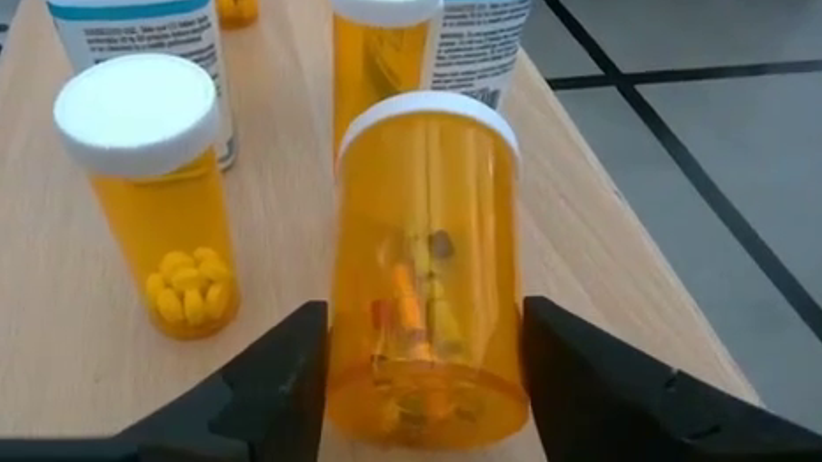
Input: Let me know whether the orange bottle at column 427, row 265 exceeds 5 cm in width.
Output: nope
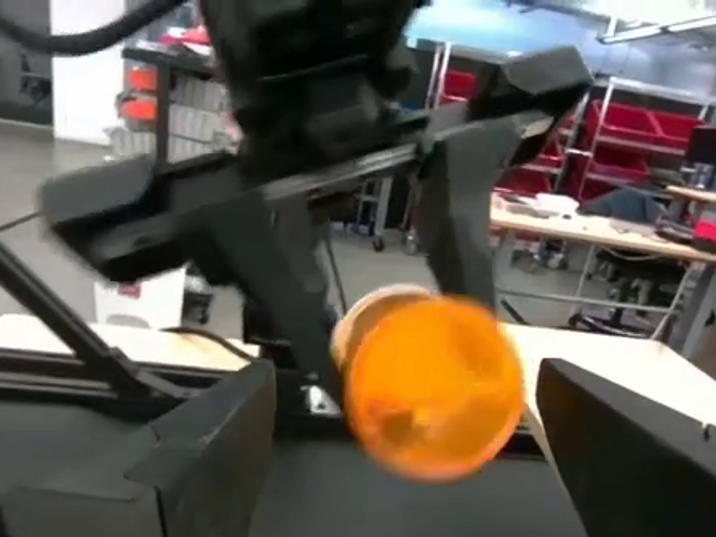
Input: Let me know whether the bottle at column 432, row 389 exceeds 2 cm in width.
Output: yep
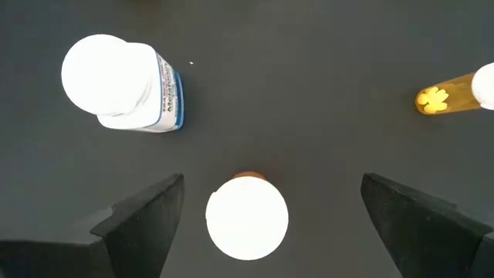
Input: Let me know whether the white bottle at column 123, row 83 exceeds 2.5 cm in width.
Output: yep
